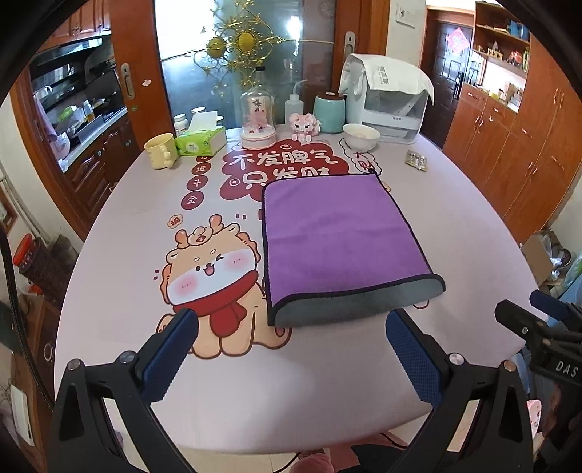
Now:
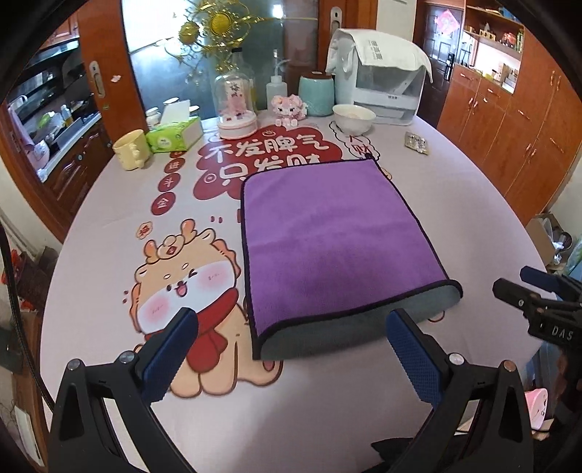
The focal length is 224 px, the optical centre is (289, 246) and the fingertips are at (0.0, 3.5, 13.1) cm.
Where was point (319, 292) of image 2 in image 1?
[324, 276]
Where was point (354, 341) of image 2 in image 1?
[351, 316]
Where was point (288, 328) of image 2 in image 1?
[297, 300]
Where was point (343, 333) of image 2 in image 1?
[343, 310]
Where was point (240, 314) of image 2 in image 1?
[258, 290]
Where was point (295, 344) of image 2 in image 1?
[303, 315]
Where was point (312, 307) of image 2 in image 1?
[317, 286]
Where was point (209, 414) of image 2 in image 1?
[225, 373]
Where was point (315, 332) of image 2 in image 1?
[319, 306]
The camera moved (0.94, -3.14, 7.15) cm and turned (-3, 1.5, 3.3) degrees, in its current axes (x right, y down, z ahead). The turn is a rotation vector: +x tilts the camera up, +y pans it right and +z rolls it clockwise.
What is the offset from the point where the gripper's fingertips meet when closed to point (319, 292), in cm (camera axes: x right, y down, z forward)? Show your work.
Same point in image 1: (324, 276)
Lens distortion: small
Corrected for the turn = (324, 276) rotated by (3, -1.5, -3.3) degrees = (319, 262)
Shift in y = 262 − 292 = -30 px
Pixels from centre = 262 − 246 = 16 px
Depth = (focal length × move down − pixels from centre × move ahead) / shift = (224 × (-3.14) − 16 × 7.15) / (-30) = (-703.36 − 114.4) / (-30) = -817.76 / (-30) = 27.3 cm
Right of the camera ≈ 3.8 cm
Down from the camera ≈ 5.7 cm
From the fingertips = (right, down, depth) − fingertips = (3.8, 5.7, 27.3) − (0.0, 3.5, 13.1) = (3.8, 2.2, 14.2) cm
Between the fingers? no
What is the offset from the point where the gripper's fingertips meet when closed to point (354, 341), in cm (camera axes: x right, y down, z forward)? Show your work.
Same point in image 1: (351, 316)
Lens distortion: too large to triangulate
Depth by eye ≈ 23.2 cm
Right of the camera ≈ 7.4 cm
Down from the camera ≈ 10.9 cm
From the fingertips = (right, down, depth) − fingertips = (7.4, 10.9, 23.2) − (0.0, 3.5, 13.1) = (7.4, 7.4, 10.1) cm
Between the fingers? no
